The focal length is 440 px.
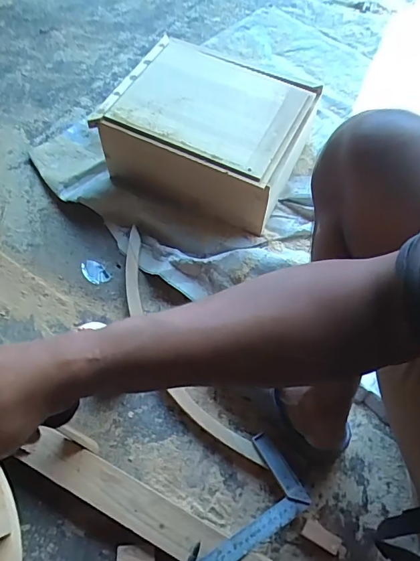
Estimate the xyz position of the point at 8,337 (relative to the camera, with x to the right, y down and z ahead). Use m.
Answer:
(-0.356, 0.100, 0.776)

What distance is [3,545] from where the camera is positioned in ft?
1.646

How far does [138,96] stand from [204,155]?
186 millimetres

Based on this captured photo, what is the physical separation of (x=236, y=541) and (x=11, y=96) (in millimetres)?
1073

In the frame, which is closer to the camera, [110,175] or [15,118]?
[110,175]

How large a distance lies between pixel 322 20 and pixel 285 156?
0.650 m

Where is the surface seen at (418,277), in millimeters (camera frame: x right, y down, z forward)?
(130, -2, 275)

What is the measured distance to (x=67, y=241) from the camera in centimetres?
86.8

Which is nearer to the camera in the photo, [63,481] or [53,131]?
[63,481]

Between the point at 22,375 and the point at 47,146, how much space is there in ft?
2.794

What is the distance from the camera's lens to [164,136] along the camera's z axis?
787 millimetres

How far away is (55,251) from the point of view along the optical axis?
2.817 ft

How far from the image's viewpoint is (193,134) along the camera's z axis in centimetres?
79.3

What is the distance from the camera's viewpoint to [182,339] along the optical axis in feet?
0.902

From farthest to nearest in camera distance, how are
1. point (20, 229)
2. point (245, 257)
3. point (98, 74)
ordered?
point (98, 74) > point (20, 229) > point (245, 257)

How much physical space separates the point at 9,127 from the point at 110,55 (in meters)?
0.358

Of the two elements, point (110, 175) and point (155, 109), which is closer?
point (155, 109)

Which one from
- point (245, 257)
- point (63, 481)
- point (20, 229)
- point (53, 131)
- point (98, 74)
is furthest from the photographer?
point (98, 74)

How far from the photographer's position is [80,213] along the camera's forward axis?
34.71 inches

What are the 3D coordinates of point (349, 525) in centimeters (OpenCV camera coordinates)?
(20.7, 36.4, 65.2)

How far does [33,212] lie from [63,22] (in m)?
0.675

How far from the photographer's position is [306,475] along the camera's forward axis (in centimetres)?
68.3

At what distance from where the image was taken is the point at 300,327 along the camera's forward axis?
0.937ft
